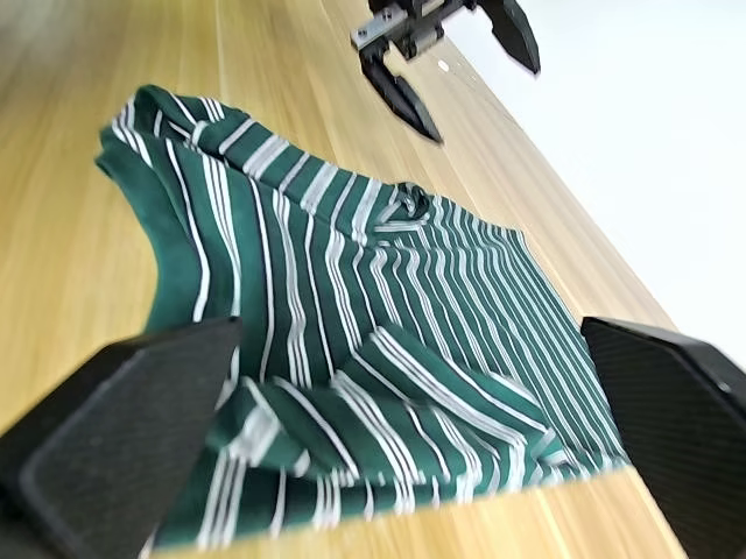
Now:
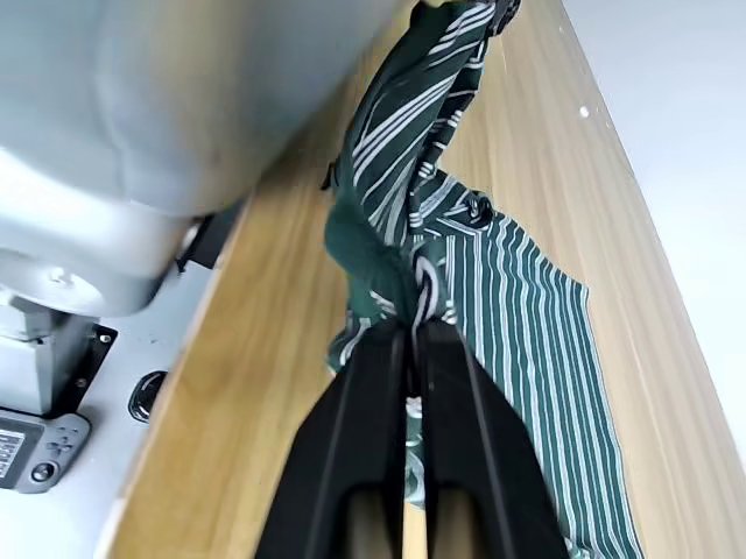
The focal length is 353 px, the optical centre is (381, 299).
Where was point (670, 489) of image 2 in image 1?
hidden
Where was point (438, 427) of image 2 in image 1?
on the gripper
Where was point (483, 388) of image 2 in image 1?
on the gripper
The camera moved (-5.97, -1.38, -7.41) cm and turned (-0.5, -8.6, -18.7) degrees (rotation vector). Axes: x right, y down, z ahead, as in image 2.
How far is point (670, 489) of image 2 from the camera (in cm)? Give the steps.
Same point in image 1: hidden, so can't triangulate
Depth ≈ 38.5 cm
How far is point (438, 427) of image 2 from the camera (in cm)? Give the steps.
Same point in image 1: it moves with the camera, so can't triangulate
Depth ≈ 6.2 cm
